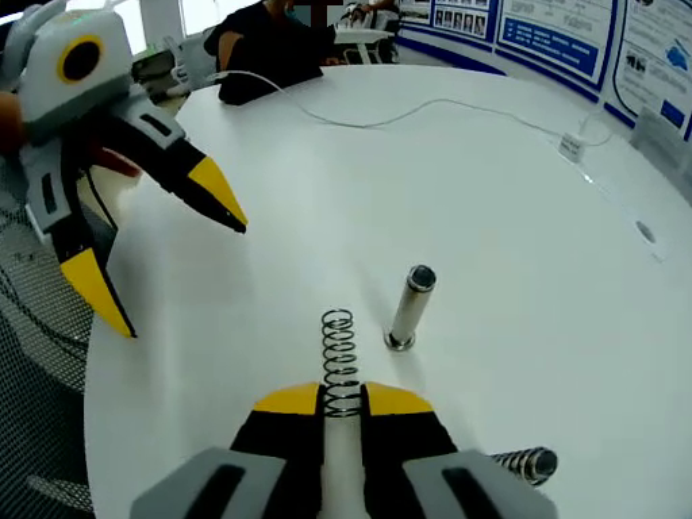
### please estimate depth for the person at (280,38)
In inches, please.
approx. 15.3 inches

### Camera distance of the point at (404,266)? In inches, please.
approx. 7.3 inches

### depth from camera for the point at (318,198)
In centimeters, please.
approx. 23.3 centimeters

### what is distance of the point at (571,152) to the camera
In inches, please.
approx. 11.8 inches

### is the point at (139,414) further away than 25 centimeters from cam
no

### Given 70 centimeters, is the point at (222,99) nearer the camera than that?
yes

